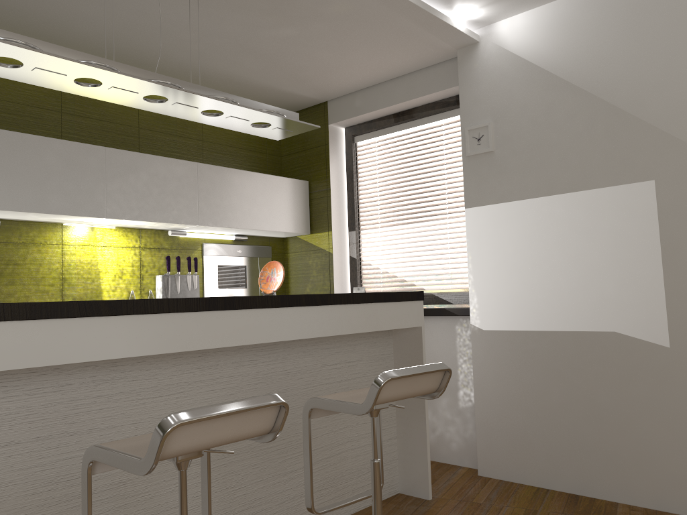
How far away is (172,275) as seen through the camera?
13.2 feet

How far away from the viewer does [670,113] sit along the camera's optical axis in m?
2.97

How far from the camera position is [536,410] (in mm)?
3394

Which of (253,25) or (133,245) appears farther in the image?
(133,245)

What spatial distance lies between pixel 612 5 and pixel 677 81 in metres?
0.57

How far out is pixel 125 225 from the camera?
3876 millimetres

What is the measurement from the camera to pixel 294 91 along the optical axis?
14.6ft

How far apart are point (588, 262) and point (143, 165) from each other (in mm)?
2695

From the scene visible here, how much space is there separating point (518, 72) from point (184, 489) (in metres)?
2.95

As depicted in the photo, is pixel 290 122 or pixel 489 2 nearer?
pixel 290 122

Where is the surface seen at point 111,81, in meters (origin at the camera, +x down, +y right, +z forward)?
(-0.69, -0.90, 2.32)

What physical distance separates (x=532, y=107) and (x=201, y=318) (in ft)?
7.60

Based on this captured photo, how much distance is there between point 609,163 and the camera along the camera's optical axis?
124 inches

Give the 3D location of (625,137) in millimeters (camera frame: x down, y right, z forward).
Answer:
(-626, 1474, 3108)

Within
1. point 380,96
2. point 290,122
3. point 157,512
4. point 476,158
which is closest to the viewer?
point 157,512

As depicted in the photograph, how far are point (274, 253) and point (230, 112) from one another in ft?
7.49

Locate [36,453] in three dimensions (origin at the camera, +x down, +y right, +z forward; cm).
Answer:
(65, -101, 196)

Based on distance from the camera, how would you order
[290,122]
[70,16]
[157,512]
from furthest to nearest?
[70,16] → [290,122] → [157,512]

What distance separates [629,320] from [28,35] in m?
3.65

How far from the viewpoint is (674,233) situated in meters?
2.94

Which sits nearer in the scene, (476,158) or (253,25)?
(253,25)

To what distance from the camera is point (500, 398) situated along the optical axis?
3.55 meters

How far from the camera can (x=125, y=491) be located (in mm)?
2175
